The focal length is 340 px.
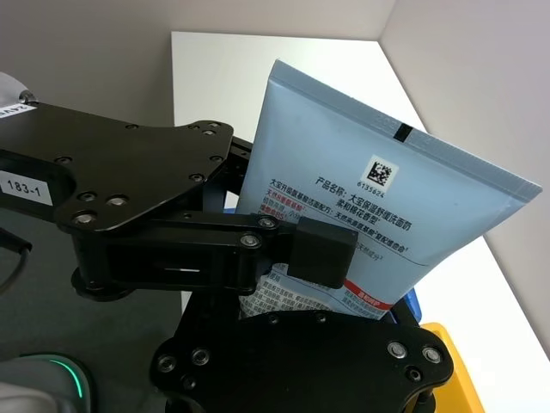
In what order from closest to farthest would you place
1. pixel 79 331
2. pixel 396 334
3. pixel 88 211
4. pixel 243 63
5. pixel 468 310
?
pixel 88 211 → pixel 396 334 → pixel 468 310 → pixel 243 63 → pixel 79 331

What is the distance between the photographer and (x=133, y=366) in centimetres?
96.8

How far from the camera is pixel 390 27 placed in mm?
730

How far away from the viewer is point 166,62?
0.752 m

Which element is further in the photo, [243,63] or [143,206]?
[243,63]

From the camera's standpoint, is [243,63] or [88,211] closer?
[88,211]

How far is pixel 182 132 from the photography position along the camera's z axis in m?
0.144

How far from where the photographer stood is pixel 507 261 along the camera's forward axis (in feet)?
1.733

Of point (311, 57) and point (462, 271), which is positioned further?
point (311, 57)

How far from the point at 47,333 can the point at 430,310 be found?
107.2 cm

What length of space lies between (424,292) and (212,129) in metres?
0.454

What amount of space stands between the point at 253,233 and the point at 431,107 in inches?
25.32

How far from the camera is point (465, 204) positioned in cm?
9.2

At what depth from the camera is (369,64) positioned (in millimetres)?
718

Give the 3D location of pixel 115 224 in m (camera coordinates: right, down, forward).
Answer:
(-0.044, 0.005, 0.091)

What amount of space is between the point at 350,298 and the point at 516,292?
533 millimetres

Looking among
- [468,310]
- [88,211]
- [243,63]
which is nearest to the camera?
[88,211]

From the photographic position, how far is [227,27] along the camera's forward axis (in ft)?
2.316

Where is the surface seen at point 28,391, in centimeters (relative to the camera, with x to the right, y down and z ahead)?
(-52.1, 39.0, 70.5)

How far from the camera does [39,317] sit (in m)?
1.024

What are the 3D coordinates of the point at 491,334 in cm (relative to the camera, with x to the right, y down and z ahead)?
(30.4, 18.2, 47.4)

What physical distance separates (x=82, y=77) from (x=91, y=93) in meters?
0.048

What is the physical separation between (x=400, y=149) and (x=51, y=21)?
78.3cm
